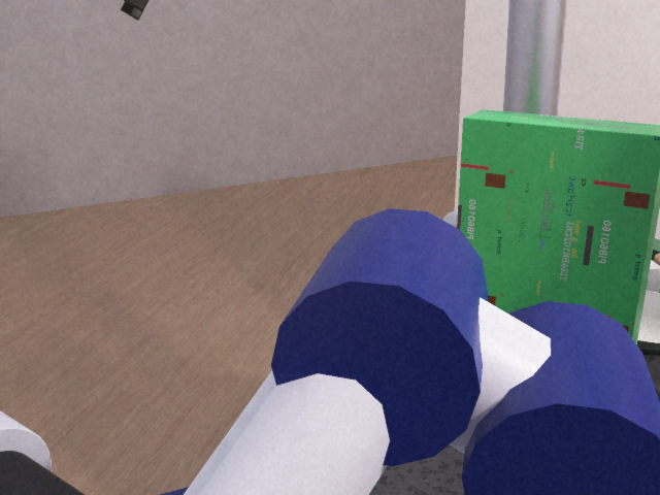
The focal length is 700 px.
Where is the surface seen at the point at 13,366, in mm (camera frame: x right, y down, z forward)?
(-1030, 388, 2273)

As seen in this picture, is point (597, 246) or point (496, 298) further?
point (496, 298)

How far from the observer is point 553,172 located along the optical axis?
0.680 metres

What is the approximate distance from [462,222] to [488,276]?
0.065 meters

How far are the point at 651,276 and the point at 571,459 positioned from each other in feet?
2.305

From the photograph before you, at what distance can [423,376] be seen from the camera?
0.931 feet

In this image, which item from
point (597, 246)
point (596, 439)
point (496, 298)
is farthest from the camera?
point (496, 298)

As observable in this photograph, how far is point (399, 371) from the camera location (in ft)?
0.937

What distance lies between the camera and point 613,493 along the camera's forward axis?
28.2 cm

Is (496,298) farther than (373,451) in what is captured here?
Yes

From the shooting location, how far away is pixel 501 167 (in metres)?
0.706

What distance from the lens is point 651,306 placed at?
33.85 inches

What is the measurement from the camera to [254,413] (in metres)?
0.302

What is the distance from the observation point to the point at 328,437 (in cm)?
28.7

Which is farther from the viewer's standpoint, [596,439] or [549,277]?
[549,277]

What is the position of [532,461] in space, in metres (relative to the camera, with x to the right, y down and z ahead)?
(0.083, 0.088, 0.286)

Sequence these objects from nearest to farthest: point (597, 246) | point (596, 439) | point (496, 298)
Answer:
point (596, 439) < point (597, 246) < point (496, 298)

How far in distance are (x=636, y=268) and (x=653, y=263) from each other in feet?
0.926

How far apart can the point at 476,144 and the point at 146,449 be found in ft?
4.812

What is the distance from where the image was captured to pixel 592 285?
69.4 centimetres

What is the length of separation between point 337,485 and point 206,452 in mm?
1658

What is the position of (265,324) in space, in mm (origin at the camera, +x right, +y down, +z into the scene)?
(-234, 279, 2531)

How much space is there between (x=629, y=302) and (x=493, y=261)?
5.48 inches
